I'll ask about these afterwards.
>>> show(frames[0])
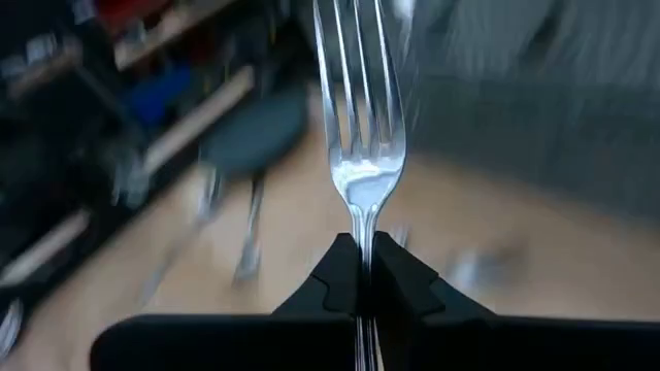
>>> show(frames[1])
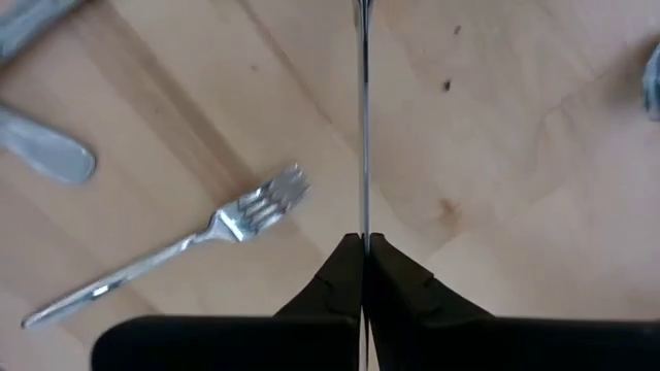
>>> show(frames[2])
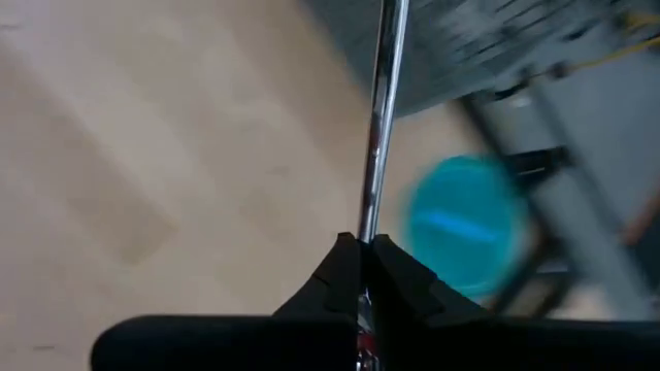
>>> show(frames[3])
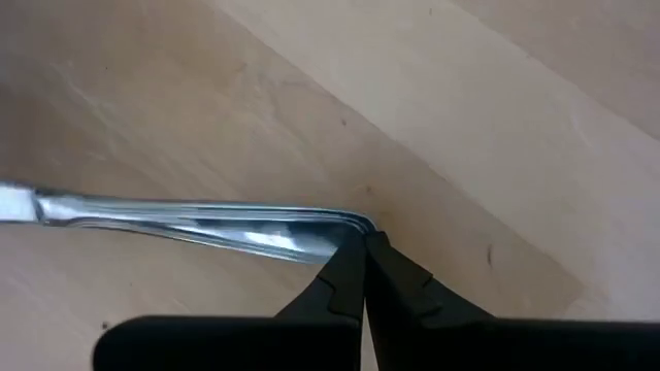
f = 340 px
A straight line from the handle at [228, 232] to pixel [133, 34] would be 63 millimetres long.
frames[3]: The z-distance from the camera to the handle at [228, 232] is 95 millimetres.
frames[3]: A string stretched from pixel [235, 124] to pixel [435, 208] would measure 59 millimetres.
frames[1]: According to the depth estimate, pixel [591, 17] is 164 millimetres from the camera.
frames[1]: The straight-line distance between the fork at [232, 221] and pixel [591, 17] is 206 millimetres.
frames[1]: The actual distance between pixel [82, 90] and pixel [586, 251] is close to 292 millimetres.
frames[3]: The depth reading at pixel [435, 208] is 89 millimetres.
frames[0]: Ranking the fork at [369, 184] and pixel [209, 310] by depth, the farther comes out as pixel [209, 310].
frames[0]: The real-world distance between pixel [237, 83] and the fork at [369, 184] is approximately 671 millimetres.
